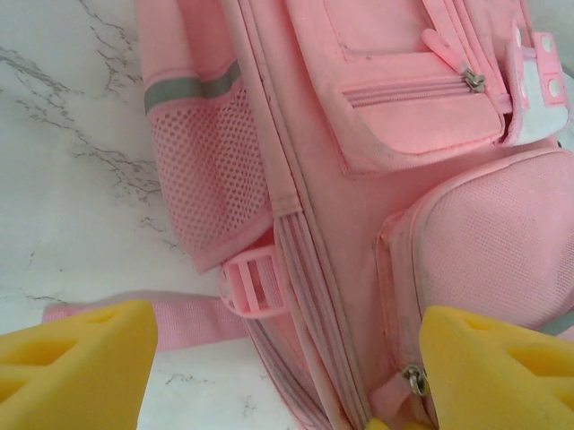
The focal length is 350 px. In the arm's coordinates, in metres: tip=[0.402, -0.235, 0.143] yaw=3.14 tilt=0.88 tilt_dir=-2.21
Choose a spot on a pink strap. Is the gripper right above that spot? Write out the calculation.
Pink strap: at (194, 320)
Spot straight below the gripper: (161, 316)
Gap right in the image ≈ 0.018 m
Gap up in the image ≈ -0.003 m
Image right, in the arm's axes = (cos(yaw), sin(yaw)) = (cos(3.14), sin(3.14)) = (-1.000, 0.002)
Image up, in the arm's axes = (-sin(yaw), cos(yaw)) = (-0.002, -1.000)
Move = gap right × image right + gap up × image up = 0.018 × (-1.000, 0.002) + (-0.003) × (-0.002, -1.000) = (-0.018, 0.003) m
New position = tip + move = (0.402, -0.235) + (-0.018, 0.003) = (0.384, -0.232) m
Length of the move = √((-0.018)² + 0.003²) = 0.018 m
Lined up (within 0.02 m)? 0.018 < 0.02, so yes
